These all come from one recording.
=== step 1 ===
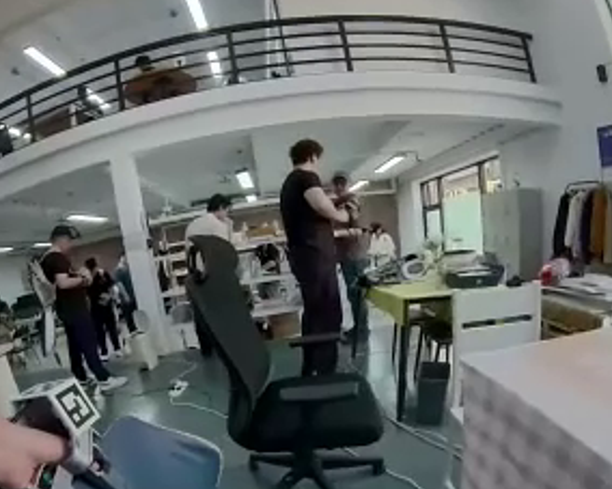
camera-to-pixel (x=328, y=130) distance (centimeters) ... 416
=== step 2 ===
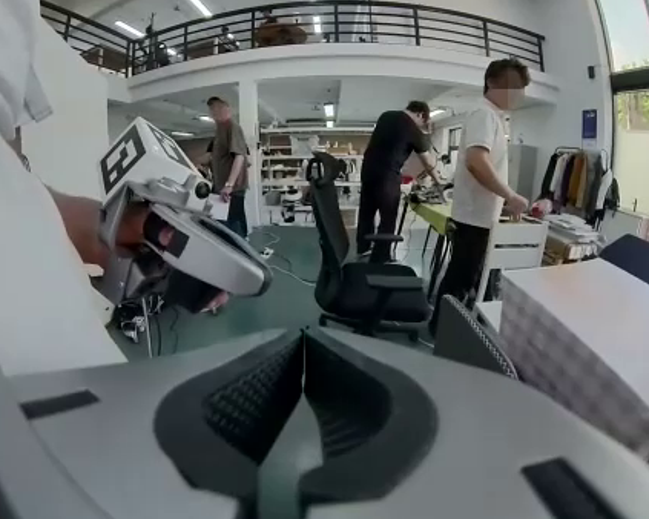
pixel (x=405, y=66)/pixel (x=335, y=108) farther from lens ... pixel (x=335, y=108)
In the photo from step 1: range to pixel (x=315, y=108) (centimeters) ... 353
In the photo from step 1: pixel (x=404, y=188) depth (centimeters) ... 610
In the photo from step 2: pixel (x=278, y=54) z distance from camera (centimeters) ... 243
